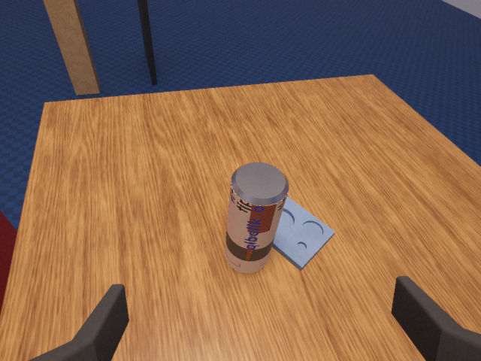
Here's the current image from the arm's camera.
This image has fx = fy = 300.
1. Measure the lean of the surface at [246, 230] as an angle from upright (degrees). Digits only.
0
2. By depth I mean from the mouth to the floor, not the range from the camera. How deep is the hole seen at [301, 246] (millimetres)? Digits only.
4
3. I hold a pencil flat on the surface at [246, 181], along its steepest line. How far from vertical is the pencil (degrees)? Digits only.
90
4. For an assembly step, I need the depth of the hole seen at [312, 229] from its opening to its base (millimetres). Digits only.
4
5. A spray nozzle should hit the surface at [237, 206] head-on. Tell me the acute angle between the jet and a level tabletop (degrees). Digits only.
0
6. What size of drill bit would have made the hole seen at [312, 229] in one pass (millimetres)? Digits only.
28
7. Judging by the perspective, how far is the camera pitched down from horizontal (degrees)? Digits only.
47
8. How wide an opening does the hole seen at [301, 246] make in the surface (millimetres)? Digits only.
12
